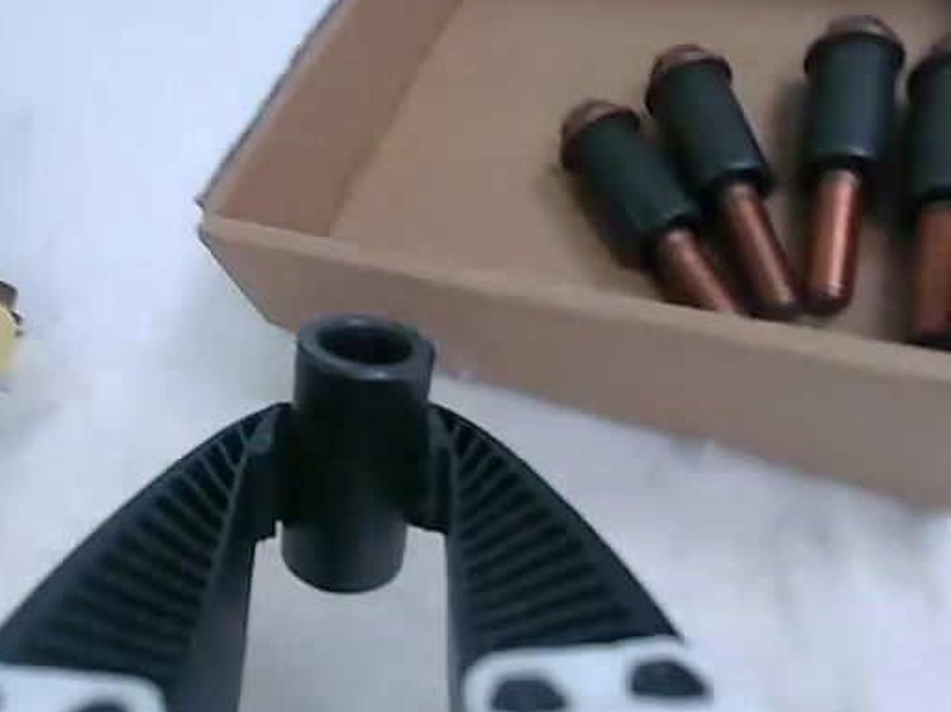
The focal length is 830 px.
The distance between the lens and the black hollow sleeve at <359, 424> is 11.1 cm.
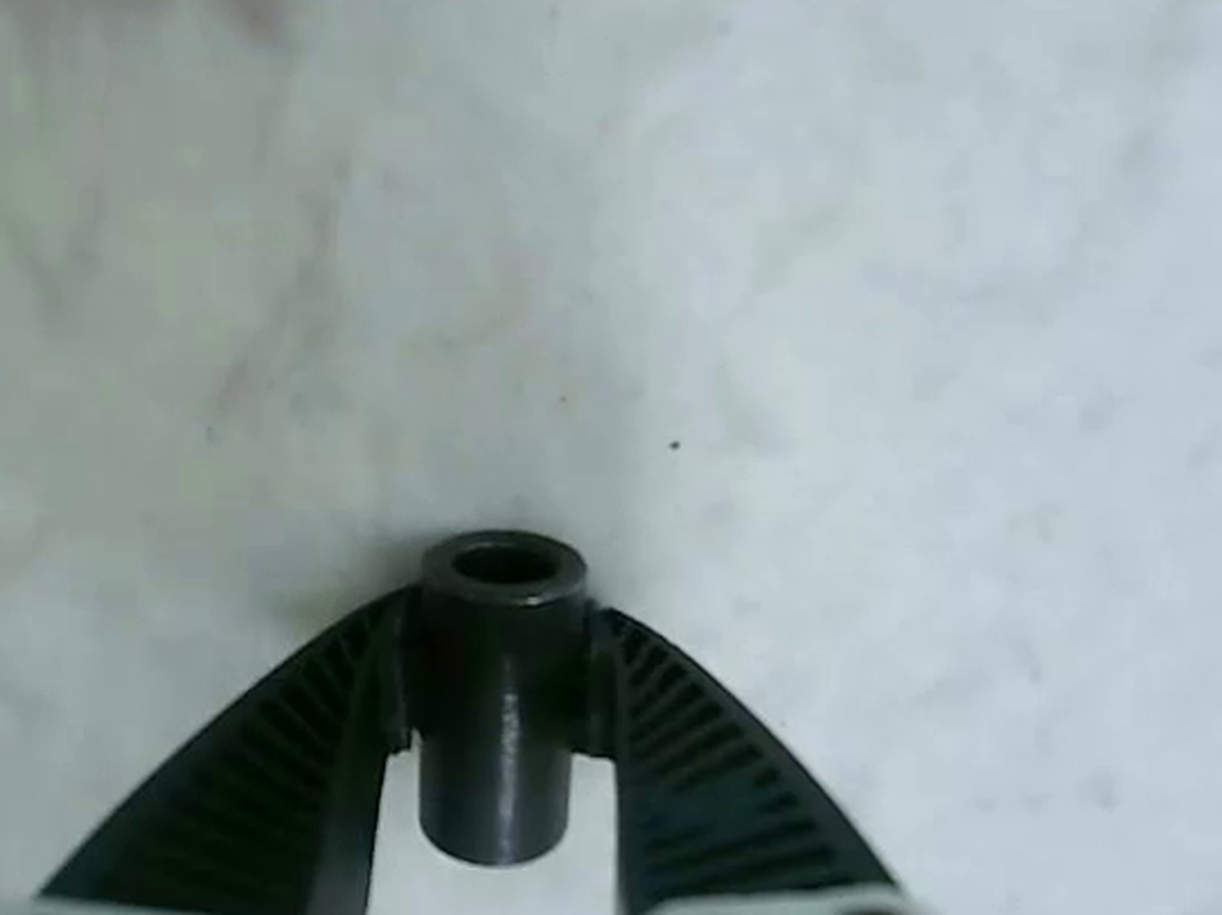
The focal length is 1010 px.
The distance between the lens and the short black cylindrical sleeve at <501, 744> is 11.1 cm.
